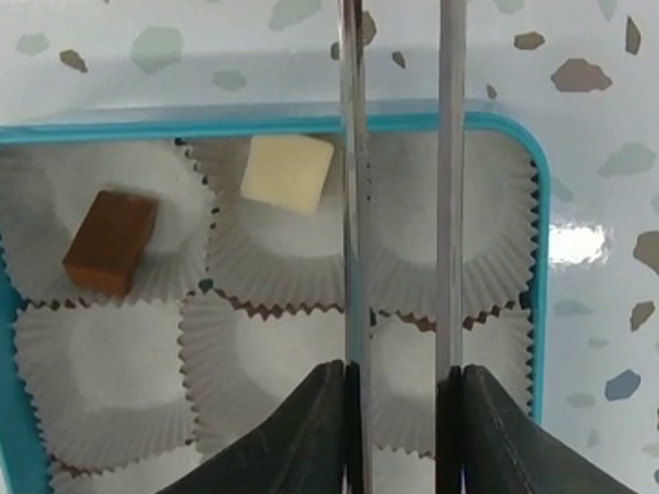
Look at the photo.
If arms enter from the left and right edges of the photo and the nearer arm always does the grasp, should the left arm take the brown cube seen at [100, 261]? yes
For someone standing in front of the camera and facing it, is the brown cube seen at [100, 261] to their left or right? right
